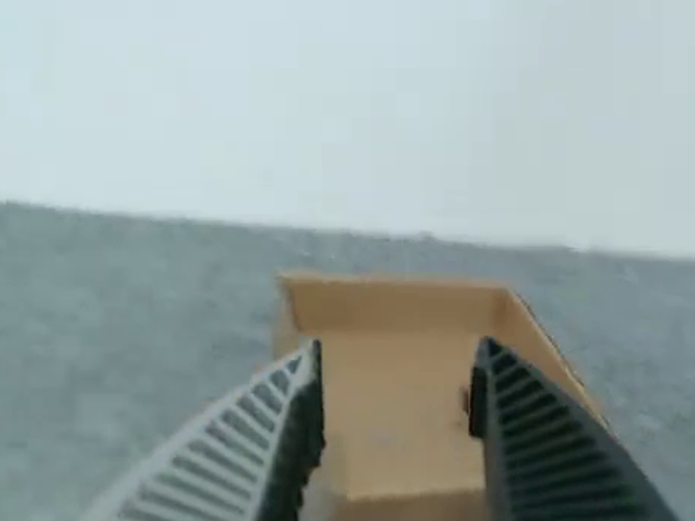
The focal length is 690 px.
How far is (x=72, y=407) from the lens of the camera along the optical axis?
1.027 feet

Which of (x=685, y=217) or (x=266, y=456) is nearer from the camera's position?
(x=266, y=456)

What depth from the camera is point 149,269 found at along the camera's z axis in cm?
40.8

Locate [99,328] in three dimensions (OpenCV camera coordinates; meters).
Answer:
(-0.125, 0.034, 0.360)

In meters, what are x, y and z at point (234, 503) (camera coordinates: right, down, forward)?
(-0.014, 0.030, 0.086)

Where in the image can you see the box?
[403, 398]

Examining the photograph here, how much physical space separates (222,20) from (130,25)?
0.184 ft

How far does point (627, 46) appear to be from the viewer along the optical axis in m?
0.510

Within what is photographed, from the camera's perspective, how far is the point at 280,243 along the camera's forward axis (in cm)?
45.9

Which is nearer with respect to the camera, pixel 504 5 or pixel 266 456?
pixel 266 456

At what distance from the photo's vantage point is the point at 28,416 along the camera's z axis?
0.305 m

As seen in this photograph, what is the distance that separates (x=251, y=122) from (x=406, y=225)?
0.528 ft

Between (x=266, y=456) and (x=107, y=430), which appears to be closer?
(x=266, y=456)

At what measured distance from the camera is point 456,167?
0.552 metres

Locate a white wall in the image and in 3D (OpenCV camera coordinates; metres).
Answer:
[396,26], at (0.034, -0.162, 0.471)

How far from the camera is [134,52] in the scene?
1.460 ft

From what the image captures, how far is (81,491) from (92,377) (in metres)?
0.062

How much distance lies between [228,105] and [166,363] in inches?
8.16

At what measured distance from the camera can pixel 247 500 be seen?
86mm
